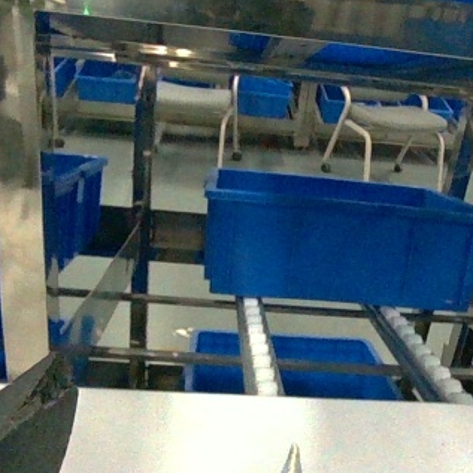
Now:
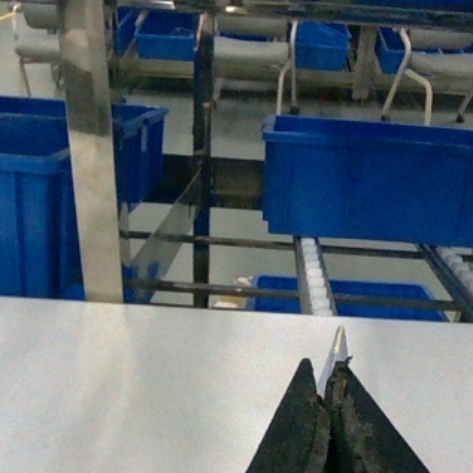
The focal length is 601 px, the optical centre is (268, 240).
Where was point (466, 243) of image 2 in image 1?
[409, 304]
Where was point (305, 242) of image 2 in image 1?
[247, 303]
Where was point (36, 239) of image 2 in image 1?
out of view
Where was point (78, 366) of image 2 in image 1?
out of view
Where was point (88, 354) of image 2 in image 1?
hidden
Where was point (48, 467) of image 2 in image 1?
out of view
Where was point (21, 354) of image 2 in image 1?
out of view
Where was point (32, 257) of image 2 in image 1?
out of view
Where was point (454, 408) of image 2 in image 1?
out of view
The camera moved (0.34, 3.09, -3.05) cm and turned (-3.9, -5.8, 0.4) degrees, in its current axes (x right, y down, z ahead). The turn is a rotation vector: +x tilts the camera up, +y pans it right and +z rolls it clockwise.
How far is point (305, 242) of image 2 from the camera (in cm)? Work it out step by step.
Match in image 1: (247, 303)
Lens distortion: small
Without the rotation = (247, 303) rotated by (3.9, 5.8, -0.4) degrees = (308, 262)
Disparity in y = 262 - 242 = 20 px
Pixels from centre = 262 - 240 = 22 px
Depth = (focal length × move down - pixels from centre × move ahead) / disparity = (601 × 3.09 - 22 × (-3.05)) / 20 = (1857.09 - (-67.1)) / 20 = 1924.19 / 20 = 96.2 cm
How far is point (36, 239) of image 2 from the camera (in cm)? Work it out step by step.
Match in image 1: out of view, so can't triangulate
Depth by eye ≈ 63.5 cm
